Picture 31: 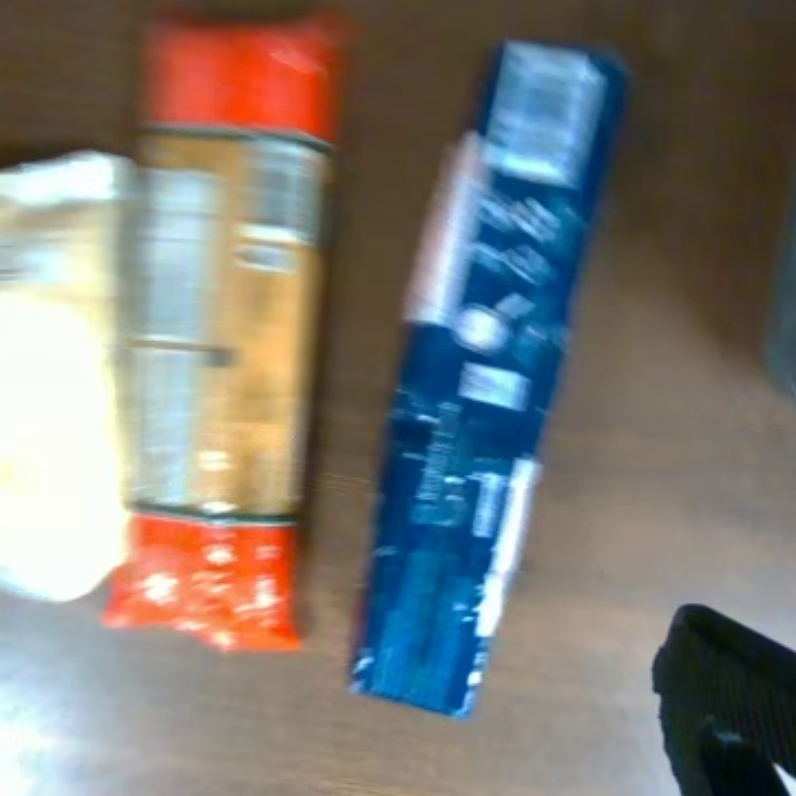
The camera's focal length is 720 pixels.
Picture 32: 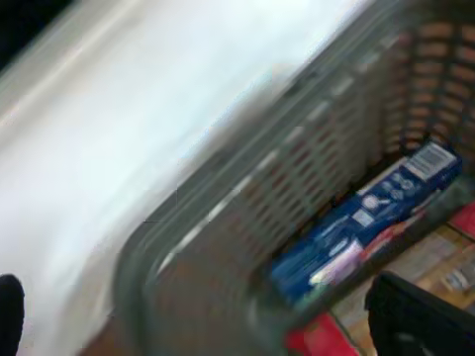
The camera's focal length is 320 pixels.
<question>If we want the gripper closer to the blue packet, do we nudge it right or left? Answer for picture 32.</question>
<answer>right</answer>
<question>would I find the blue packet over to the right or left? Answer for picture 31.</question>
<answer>right</answer>
